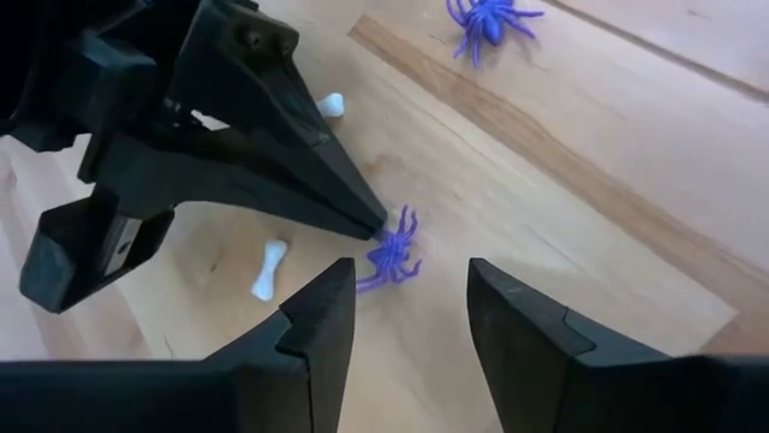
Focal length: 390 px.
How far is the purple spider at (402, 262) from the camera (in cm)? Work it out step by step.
True size ≈ 1.7 cm
Endpoints: (378, 246), (417, 272)
Size in pixels = √((417 − 378)² + (272 − 246)²) = 47 px
Depth = focal length × true size ÷ size in pixels = 390 × 1.7 ÷ 47 = 14.1 cm
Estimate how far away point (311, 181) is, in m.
0.126
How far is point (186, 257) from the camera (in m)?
0.189
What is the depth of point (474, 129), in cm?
12.9
